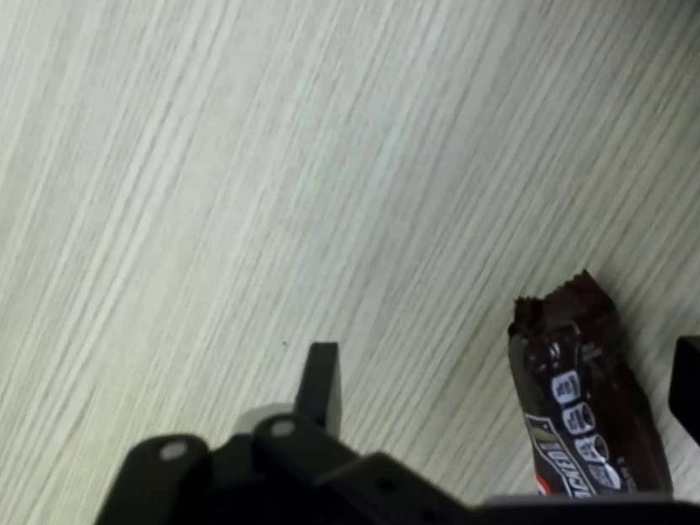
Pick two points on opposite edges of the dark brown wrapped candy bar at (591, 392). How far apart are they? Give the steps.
Actual size ≈ 3.3 cm
Endpoints: (522, 412), (637, 379)
Size in the image = √((637 - 522)² + (412 - 379)²) = 120 px
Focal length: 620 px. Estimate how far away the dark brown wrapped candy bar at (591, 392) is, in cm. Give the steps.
Depth = focal length · actual size / size in the image = 620 · 3.3 / 120 = 17.1 cm
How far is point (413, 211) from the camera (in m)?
0.196
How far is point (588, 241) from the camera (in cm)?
18.0
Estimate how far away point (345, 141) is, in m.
0.201
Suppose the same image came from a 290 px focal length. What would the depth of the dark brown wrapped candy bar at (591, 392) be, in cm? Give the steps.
Depth = focal length · actual size / size in the image = 290 · 3.3 / 120 = 8.0 cm
